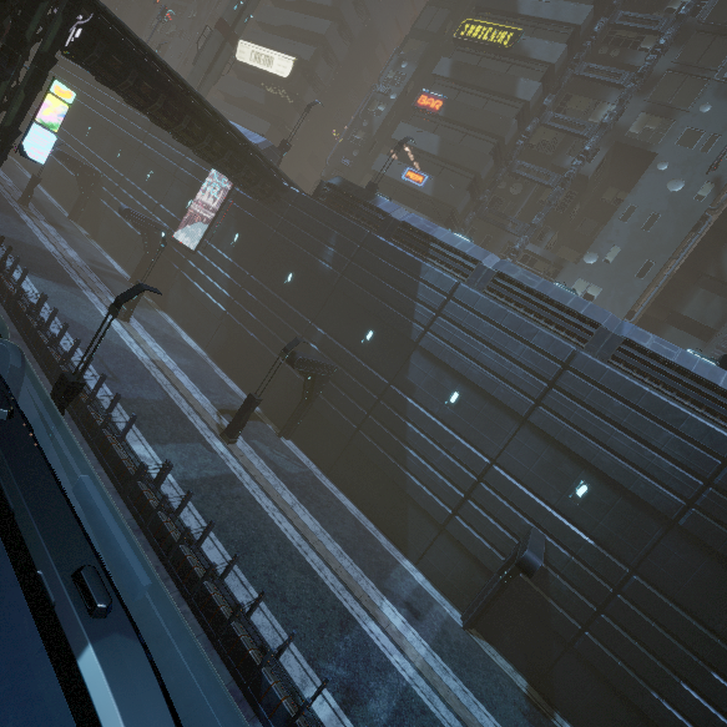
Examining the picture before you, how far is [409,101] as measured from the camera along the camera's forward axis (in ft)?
120

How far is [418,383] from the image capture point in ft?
64.2

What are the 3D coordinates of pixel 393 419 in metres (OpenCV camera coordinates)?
(1.45, 2.72, 19.65)

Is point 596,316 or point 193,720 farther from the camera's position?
point 596,316

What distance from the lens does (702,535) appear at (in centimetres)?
1423

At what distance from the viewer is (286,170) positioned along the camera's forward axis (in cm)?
4742

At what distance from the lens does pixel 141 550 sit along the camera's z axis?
418 inches

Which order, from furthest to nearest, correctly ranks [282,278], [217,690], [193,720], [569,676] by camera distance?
[282,278], [569,676], [217,690], [193,720]

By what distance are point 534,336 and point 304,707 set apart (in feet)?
49.2

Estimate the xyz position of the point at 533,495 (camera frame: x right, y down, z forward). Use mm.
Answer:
(6967, 5411, 16684)

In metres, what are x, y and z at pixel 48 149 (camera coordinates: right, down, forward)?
(-12.72, -8.66, 15.66)

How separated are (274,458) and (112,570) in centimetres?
981

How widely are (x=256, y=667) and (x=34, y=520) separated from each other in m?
7.43

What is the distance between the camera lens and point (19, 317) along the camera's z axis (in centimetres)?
1585

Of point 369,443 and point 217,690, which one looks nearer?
point 217,690

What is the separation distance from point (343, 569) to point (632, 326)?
15.2 m

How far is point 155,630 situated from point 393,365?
14.1 metres

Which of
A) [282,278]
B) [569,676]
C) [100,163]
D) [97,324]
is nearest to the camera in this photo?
[569,676]

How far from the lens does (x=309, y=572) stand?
13813mm

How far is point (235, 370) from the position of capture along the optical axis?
2474cm

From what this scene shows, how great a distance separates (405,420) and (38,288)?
19.6 meters

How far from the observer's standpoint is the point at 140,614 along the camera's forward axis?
9191 millimetres

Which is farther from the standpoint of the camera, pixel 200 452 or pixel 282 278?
pixel 282 278
